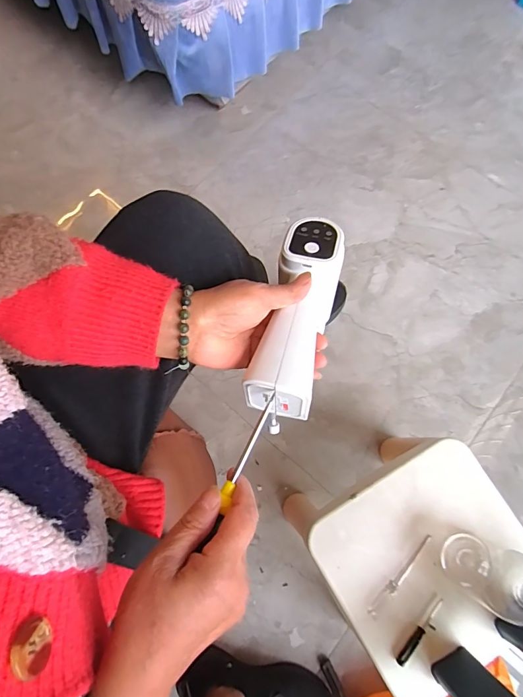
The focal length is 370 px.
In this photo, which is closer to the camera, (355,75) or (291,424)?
(291,424)

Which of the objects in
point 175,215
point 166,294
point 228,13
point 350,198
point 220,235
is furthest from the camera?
point 350,198

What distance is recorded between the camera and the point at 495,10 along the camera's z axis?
3.522 feet

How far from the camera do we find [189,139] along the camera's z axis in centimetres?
91.2

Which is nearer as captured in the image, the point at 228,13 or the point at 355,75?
the point at 228,13

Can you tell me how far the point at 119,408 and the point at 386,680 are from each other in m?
0.437

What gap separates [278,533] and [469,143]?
99.2cm

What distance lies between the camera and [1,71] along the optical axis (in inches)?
39.06

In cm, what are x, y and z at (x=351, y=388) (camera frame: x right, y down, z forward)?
(18.1, 8.0, 75.8)

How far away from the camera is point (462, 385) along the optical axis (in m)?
0.759

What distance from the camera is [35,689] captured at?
17.4 centimetres

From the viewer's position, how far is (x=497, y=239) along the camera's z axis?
860 mm

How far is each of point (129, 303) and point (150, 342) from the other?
3.3 centimetres

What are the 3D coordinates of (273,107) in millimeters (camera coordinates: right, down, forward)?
(30, -610, 943)

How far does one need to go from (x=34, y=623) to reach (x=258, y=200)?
83.6 cm

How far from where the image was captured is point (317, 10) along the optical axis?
87.9 cm

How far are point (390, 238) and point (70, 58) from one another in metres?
0.952

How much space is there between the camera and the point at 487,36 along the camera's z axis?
3.394ft

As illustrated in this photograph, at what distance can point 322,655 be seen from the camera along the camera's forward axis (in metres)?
0.631

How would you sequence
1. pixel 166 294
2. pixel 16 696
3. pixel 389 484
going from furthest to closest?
pixel 389 484, pixel 166 294, pixel 16 696

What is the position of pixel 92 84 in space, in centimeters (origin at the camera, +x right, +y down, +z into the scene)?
(-44.0, -68.4, 96.2)

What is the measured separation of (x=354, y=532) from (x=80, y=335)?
403mm
